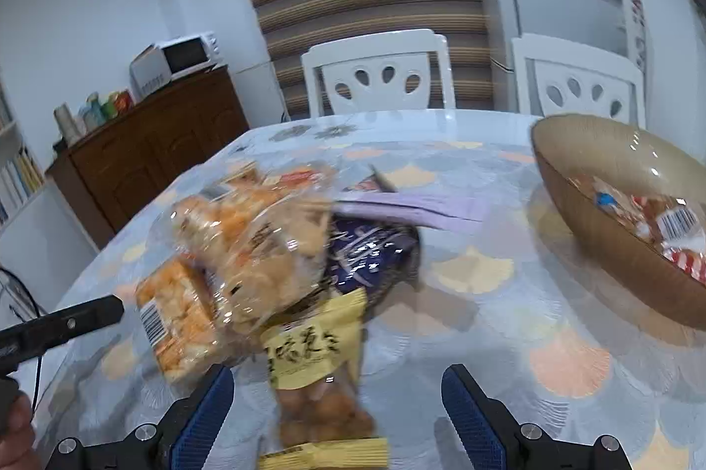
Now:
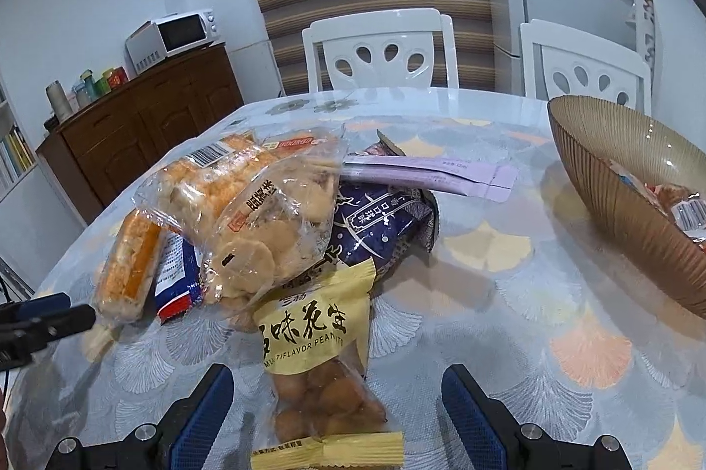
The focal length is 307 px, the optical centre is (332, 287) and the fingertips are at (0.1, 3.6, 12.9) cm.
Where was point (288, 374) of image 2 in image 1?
[290, 389]
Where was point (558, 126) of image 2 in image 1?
[538, 152]
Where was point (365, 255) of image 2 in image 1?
[356, 284]
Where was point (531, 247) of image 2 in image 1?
[513, 268]
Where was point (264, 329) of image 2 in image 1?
[269, 351]
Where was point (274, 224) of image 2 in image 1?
[274, 259]
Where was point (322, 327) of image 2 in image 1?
[318, 349]
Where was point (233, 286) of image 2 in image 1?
[240, 312]
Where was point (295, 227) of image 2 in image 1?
[292, 261]
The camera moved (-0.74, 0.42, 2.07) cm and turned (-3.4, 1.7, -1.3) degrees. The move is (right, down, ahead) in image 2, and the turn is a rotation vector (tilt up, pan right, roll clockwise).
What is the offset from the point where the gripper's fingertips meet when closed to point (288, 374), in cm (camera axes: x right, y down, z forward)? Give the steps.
In image 1: (290, 389)
Lens distortion: small
With the camera's turn undone = (290, 389) rotated by (3.4, -1.7, 1.3) degrees = (279, 368)
Disparity in x = 279 - 288 = -9 px, too small to triangulate
Estimated depth ≈ 11.9 cm
Right of the camera ≈ -1.8 cm
Down from the camera ≈ 3.5 cm
From the fingertips = (right, down, depth) - fingertips = (-1.8, 3.5, 11.9) - (0.1, 3.6, 12.9) = (-1.9, -0.1, -1.0) cm
Between the fingers? yes
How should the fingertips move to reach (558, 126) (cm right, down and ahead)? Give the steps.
In image 1: (538, 152)
Lens distortion: too large to triangulate
Estimated depth ≈ 13.3 cm
Right of the camera ≈ 14.1 cm
Down from the camera ≈ -10.1 cm
From the fingertips = (right, down, depth) - fingertips = (14.1, -10.1, 13.3) - (0.1, 3.6, 12.9) = (14.0, -13.7, 0.4) cm
Between the fingers? no
